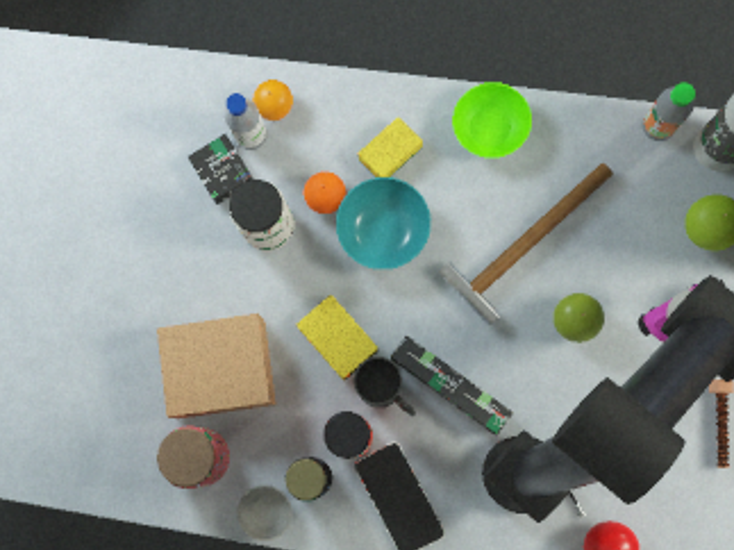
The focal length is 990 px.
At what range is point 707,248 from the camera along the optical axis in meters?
1.49

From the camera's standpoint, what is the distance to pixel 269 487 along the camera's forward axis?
145.9 centimetres

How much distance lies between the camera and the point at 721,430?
4.777 ft

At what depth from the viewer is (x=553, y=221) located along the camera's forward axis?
151.7 cm

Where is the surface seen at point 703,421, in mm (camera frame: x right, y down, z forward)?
(491, 216, 1481)

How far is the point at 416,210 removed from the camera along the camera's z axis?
153.0cm

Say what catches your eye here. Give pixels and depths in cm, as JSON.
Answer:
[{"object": "box", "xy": [219, 169], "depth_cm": 154.8}, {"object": "bowl", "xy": [382, 223], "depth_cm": 154.7}, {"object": "jar", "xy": [262, 214], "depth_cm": 142.1}]

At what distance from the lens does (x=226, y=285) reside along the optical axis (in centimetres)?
154.4

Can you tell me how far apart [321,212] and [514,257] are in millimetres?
300

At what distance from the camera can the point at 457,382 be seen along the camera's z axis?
145.5 cm

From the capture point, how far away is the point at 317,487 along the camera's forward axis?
4.507ft

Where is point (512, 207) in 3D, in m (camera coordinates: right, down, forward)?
(0.222, -0.102, 1.548)

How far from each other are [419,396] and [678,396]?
53.7 centimetres
